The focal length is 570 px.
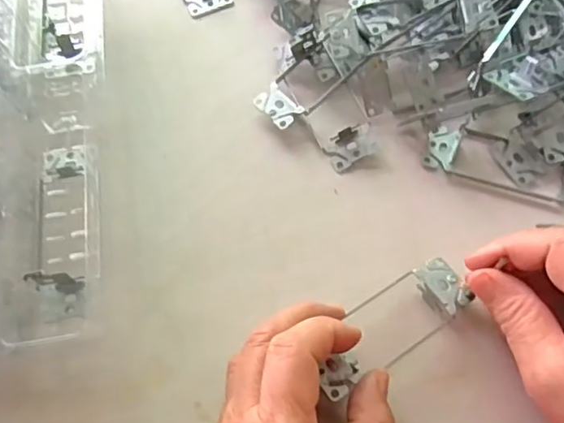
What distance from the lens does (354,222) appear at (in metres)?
0.359

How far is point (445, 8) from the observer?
0.399 meters

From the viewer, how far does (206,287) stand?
346 mm

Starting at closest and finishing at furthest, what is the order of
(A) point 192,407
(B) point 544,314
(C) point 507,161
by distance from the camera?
(B) point 544,314
(A) point 192,407
(C) point 507,161

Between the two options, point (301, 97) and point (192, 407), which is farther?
point (301, 97)

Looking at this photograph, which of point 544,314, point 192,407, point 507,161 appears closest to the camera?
point 544,314

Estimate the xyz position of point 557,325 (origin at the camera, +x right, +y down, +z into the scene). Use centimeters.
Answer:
(13.5, 5.6, 27.9)

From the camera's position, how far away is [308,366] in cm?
25.7

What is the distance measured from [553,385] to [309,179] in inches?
7.30

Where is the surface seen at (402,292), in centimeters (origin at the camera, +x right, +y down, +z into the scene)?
(7.2, 4.9, 33.9)

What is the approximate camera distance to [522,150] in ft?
1.206

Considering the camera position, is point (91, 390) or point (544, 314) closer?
point (544, 314)

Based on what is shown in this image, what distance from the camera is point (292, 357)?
0.256 meters

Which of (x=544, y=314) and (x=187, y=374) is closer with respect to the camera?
(x=544, y=314)

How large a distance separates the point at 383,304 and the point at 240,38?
8.68 inches

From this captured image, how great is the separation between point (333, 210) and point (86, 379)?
0.180 m

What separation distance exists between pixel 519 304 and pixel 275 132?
18.8 cm

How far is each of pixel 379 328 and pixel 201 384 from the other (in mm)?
110

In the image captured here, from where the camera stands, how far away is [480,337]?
32.5cm

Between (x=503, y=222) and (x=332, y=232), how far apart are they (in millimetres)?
106

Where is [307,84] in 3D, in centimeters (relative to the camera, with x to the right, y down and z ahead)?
(1.7, -8.7, 39.8)

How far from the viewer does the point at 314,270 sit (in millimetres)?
348

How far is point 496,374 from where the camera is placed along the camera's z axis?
0.315 metres
